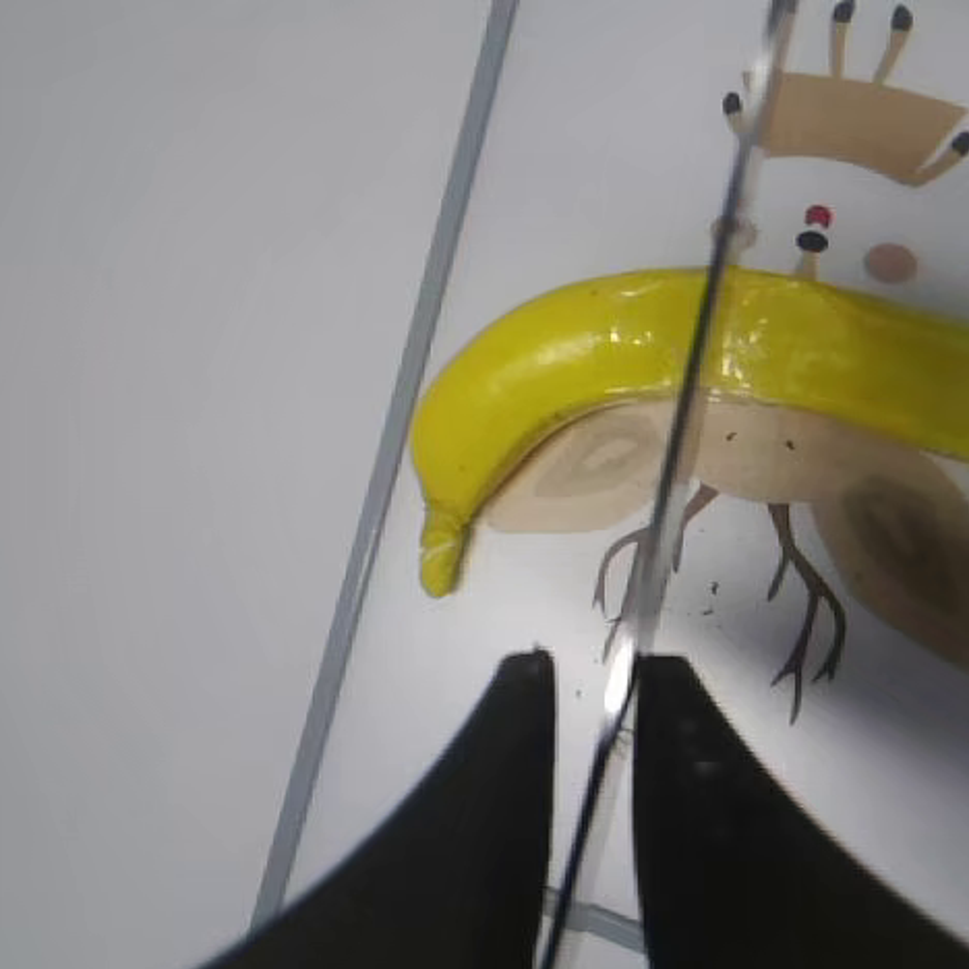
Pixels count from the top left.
Prompt: Give the horizontal offset in the image from the fingertips to the yellow plastic banana. Answer in cm. Positive means right.
Response: 8.1

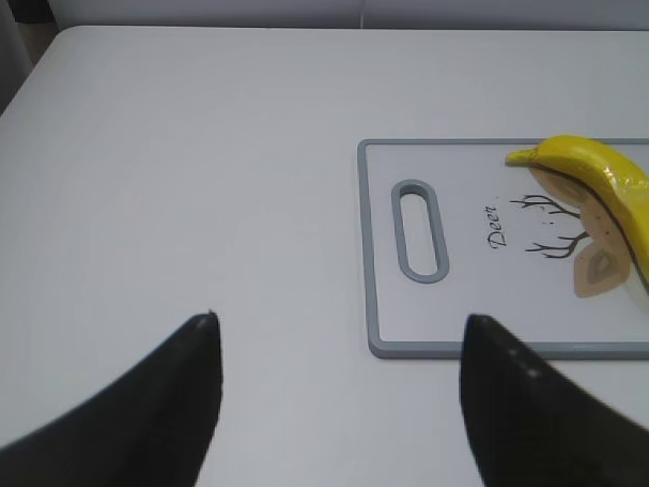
Prompt: Give the horizontal offset in the image from the fingertips to the white grey-rimmed cutting board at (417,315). Answer in cm. Use signs: + is right.
Response: 6.2

